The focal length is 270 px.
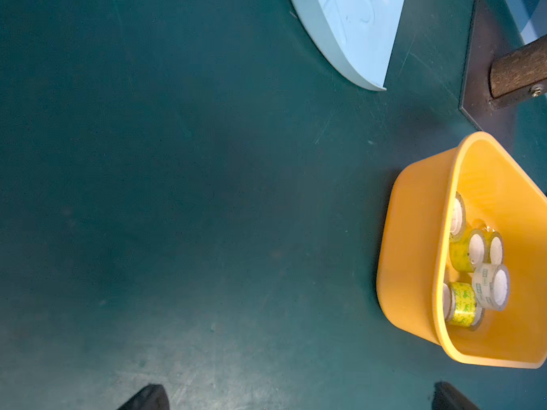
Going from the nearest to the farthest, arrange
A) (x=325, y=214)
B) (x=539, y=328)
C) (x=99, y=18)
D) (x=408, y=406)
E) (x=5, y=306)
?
(x=5, y=306), (x=99, y=18), (x=325, y=214), (x=408, y=406), (x=539, y=328)

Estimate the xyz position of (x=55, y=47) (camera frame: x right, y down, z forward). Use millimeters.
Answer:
(-93, -63, 134)

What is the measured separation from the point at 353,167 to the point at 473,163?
4.52 inches

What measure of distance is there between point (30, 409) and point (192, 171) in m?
0.120

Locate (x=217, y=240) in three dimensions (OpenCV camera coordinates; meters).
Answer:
(-0.031, 0.020, 0.159)

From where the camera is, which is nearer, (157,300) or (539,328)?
(157,300)

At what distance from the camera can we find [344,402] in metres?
0.192

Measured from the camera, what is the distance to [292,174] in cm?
18.5

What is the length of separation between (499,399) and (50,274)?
1.622ft

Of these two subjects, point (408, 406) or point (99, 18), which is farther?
point (408, 406)

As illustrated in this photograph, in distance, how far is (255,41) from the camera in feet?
0.586

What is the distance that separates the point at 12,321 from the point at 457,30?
0.421 metres

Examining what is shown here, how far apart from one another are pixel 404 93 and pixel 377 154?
6.8 centimetres

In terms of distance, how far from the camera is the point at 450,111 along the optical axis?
11.09 inches

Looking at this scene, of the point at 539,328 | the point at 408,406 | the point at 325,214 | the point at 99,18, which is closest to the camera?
the point at 99,18

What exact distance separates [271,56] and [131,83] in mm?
85

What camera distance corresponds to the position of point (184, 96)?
0.157 m

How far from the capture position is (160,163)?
149 millimetres

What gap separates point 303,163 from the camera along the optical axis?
19.0cm

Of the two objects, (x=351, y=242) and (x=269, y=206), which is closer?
(x=269, y=206)

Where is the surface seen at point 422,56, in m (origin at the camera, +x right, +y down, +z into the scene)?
(0.145, -0.134, 0.261)

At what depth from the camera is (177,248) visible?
149 millimetres

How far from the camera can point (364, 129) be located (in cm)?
21.9
